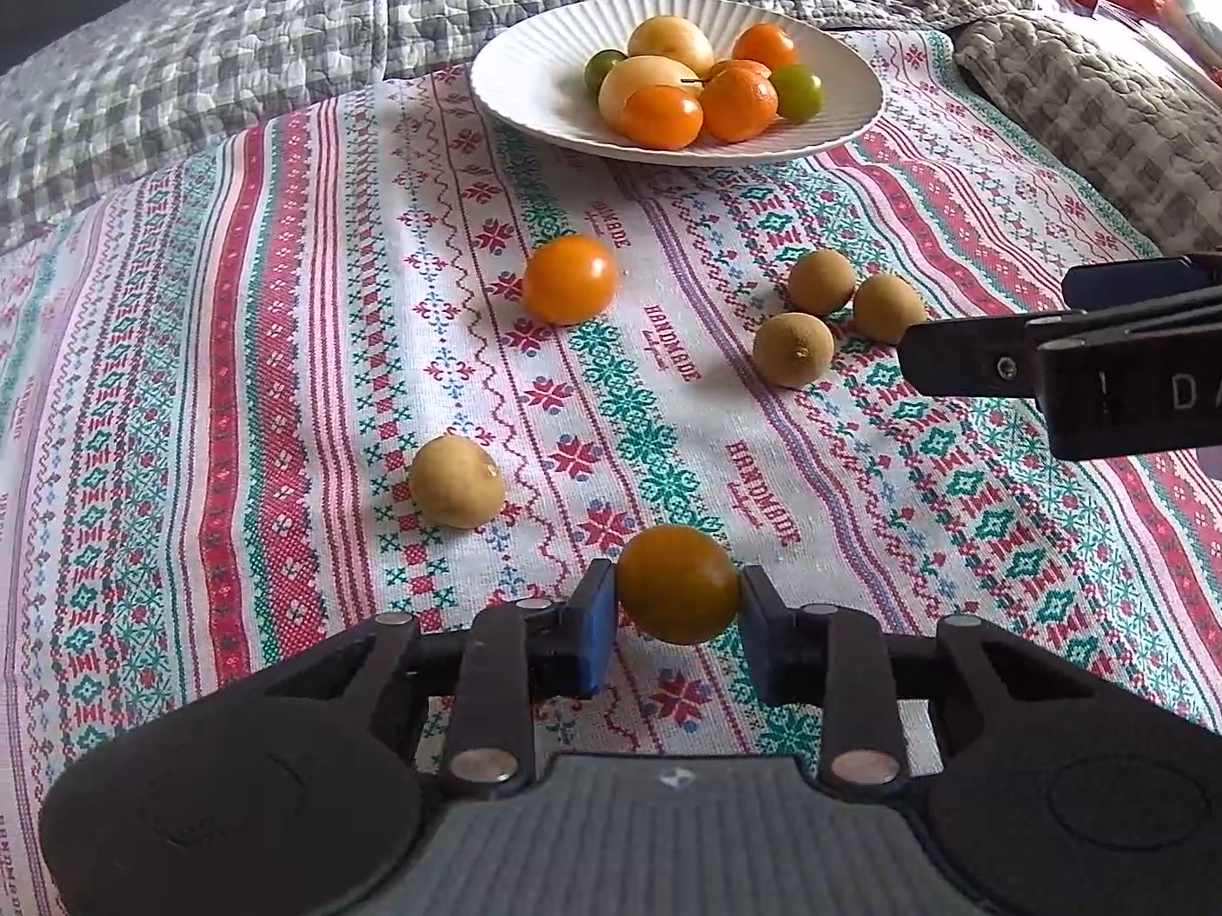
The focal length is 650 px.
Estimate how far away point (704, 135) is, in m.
0.286
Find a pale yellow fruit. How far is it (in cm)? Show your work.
Pixel: (457, 482)
Edges: (434, 438), (475, 528)
Apparent span = √((475 − 434)² + (528 − 438)²) = 99 px
Real span ≈ 2.7 cm
Distance = focal length × real span / apparent span = 650 × 2.7 / 99 = 17.7 cm
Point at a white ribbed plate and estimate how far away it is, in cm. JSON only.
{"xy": [540, 87], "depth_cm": 29.6}
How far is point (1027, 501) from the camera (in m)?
0.196
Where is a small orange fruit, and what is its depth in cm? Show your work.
Pixel: (679, 583)
Edges: (670, 525), (685, 645)
Apparent span = √((685 − 670)² + (645 − 525)²) = 121 px
Real span ≈ 2.8 cm
Distance = focal length × real span / apparent span = 650 × 2.8 / 121 = 15.0 cm
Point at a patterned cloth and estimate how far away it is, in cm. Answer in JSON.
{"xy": [869, 494], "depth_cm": 19.8}
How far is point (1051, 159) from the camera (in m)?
0.337
